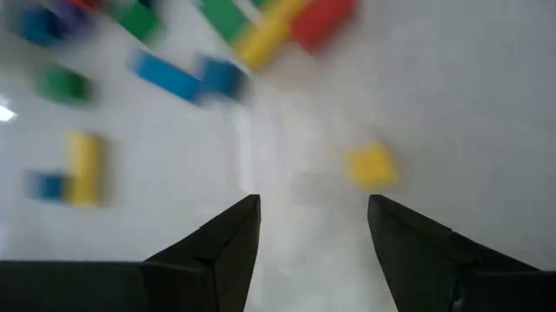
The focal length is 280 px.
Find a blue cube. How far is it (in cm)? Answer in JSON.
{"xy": [155, 69], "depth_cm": 27.7}
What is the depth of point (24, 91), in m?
0.333
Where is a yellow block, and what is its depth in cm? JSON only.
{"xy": [373, 172], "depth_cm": 21.4}
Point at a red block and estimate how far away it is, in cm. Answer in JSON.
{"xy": [325, 14], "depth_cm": 22.7}
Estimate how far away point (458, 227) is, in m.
0.229
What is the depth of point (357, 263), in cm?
24.7
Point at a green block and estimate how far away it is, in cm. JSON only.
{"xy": [140, 21], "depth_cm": 28.1}
